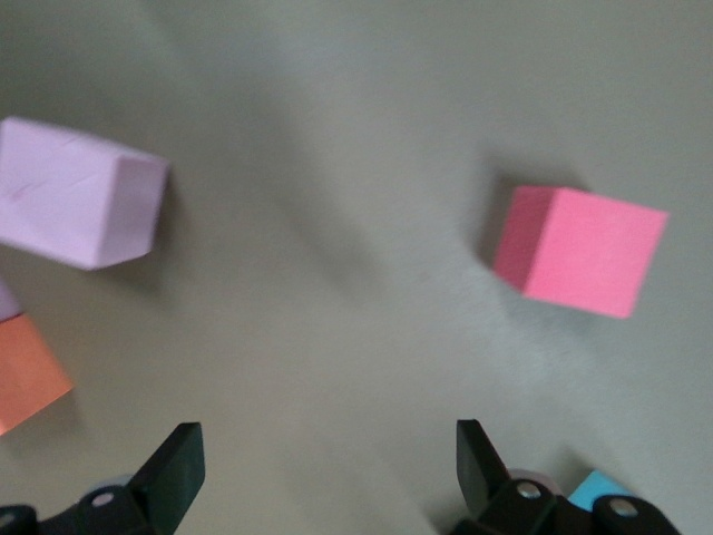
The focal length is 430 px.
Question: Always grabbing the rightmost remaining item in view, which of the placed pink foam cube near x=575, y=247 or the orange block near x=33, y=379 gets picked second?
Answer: The orange block

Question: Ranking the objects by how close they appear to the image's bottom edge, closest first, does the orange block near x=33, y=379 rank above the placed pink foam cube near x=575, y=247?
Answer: Yes

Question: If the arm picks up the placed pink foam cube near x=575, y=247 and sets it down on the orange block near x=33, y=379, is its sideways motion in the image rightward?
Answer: No

